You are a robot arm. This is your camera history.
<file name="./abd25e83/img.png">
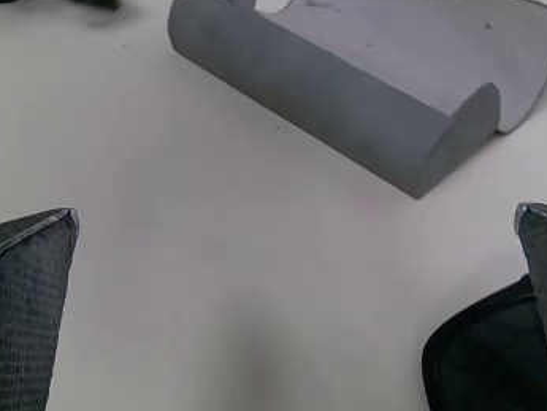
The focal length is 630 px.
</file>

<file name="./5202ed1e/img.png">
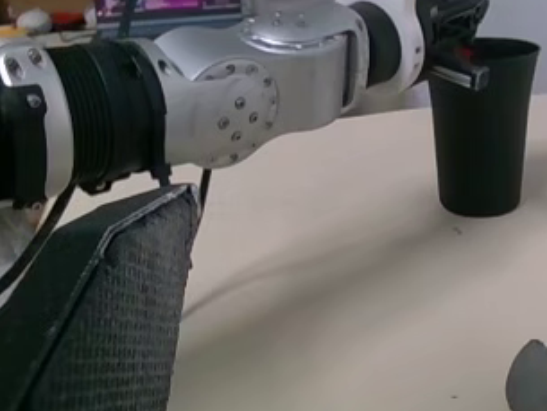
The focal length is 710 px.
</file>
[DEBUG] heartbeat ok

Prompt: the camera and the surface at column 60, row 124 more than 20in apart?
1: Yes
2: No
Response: 2

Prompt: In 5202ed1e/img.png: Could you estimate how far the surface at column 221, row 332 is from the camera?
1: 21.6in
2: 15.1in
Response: 2

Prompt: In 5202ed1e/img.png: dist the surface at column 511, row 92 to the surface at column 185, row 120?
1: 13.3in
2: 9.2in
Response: 2

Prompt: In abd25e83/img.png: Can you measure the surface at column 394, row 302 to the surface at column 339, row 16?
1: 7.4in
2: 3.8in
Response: 1

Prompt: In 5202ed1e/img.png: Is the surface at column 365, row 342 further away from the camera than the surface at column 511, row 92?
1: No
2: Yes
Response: 1

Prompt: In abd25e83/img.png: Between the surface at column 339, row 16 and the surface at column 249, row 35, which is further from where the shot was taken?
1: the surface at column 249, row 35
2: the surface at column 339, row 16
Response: 2

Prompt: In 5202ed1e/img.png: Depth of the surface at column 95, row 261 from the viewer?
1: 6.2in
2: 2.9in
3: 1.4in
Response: 2

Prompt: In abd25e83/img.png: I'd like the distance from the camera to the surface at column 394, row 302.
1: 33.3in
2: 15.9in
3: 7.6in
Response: 3

